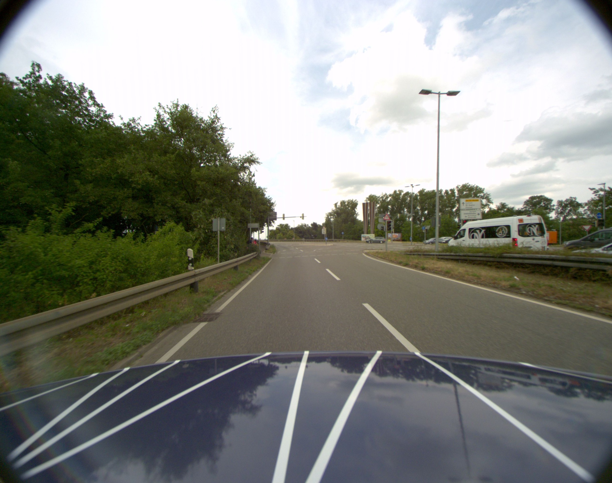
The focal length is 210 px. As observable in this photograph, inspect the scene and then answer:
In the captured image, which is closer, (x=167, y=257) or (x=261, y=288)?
(x=261, y=288)

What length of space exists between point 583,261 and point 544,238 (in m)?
8.62

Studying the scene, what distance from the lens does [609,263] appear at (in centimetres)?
531

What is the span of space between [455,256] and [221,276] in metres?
11.1

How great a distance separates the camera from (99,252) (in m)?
5.46

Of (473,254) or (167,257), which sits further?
(473,254)

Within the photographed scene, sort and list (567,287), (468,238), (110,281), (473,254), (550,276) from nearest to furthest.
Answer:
(110,281) < (567,287) < (550,276) < (473,254) < (468,238)

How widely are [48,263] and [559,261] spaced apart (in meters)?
13.2

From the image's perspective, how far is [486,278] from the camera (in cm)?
756

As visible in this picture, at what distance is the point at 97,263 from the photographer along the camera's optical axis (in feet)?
17.9

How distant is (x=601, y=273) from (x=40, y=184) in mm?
23363

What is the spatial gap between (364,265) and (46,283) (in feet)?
39.1

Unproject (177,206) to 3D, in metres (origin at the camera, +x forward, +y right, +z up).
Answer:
(13.75, -8.27, 2.39)

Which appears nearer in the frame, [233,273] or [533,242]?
[233,273]

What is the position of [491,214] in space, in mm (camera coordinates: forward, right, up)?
(76405, 65674, 10279)

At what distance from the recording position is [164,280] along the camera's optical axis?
7078 mm

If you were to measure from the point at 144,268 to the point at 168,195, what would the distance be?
7127 millimetres

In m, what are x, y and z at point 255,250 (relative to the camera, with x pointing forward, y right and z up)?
(15.34, -3.66, -0.49)

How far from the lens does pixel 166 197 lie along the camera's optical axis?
38.9 ft

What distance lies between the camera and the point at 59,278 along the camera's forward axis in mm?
4508

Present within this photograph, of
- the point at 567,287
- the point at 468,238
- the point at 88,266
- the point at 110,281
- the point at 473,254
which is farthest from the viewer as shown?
the point at 468,238

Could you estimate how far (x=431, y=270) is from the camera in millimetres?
8969

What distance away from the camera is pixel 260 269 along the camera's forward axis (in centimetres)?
1254
